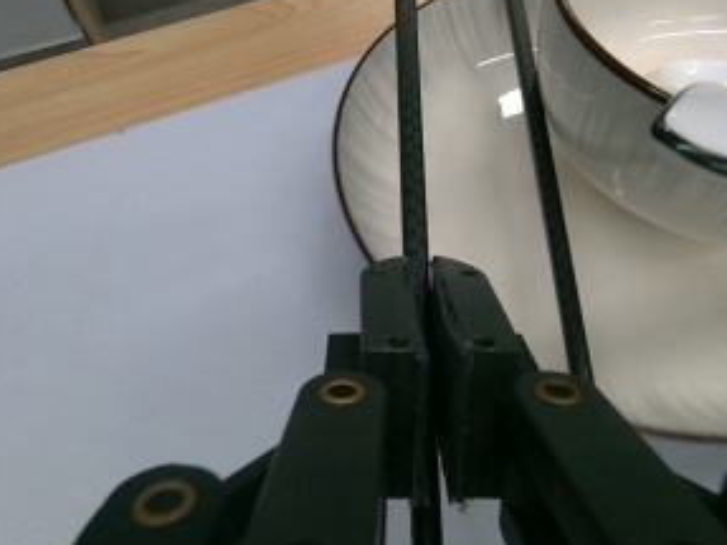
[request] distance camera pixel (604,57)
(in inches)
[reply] approx. 4.7 inches
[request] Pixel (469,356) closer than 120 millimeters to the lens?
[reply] yes
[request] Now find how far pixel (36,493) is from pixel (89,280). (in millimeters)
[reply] approx. 67 millimeters
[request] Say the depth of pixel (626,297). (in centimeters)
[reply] approx. 16.0 centimeters
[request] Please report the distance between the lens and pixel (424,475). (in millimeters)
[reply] approx. 84 millimeters
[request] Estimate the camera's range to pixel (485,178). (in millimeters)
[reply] approx. 188 millimeters
